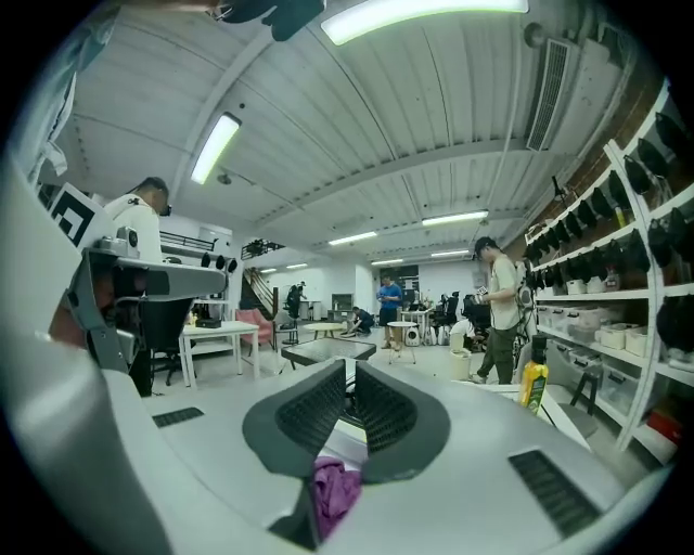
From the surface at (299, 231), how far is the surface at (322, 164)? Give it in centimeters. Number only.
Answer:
251
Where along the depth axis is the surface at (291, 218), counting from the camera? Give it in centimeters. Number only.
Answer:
356
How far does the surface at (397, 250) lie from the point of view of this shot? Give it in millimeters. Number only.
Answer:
5576
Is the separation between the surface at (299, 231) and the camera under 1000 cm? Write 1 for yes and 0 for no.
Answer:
1
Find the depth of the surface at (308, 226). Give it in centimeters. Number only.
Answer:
401
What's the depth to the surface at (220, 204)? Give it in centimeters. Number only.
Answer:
266
